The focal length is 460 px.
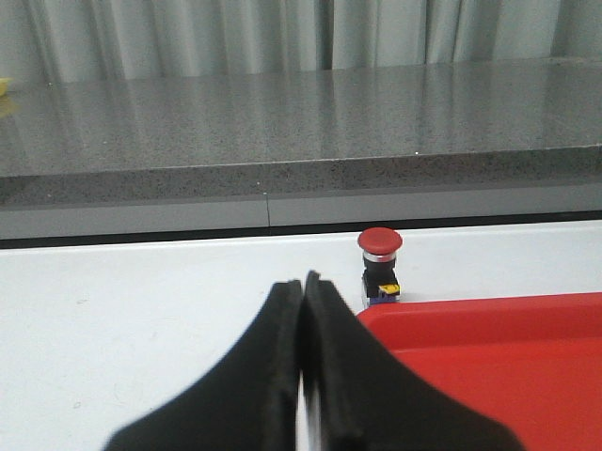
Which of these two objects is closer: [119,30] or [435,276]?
[435,276]

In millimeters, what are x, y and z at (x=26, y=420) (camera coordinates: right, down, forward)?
(-201, 158, 339)

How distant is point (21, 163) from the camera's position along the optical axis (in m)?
0.576

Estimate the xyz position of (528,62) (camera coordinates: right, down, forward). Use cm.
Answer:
(48.9, -30.8, 100.5)

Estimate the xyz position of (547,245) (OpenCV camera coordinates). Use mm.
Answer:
(273, 46, 515)

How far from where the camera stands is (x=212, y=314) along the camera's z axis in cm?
43.8

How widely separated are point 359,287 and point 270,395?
1.325ft

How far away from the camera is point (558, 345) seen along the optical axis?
376 millimetres

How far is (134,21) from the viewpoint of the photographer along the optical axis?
3.469ft

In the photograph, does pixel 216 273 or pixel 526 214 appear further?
pixel 526 214

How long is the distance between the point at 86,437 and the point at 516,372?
317mm

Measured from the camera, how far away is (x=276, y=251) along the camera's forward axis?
21.13 inches

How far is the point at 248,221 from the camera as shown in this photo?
1.874ft

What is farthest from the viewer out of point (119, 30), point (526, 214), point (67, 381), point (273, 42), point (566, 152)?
point (273, 42)

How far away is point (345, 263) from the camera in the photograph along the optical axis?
0.505 metres

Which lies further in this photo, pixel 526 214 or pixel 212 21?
pixel 212 21

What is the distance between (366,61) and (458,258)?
2.529 ft

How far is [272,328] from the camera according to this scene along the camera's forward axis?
0.095 meters

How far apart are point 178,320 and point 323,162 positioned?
0.231 meters

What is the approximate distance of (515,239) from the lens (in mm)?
532

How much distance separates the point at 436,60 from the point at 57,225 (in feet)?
2.984

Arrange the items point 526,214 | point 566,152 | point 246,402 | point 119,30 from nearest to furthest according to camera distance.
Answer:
point 246,402, point 566,152, point 526,214, point 119,30

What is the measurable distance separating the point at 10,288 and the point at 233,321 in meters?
0.255
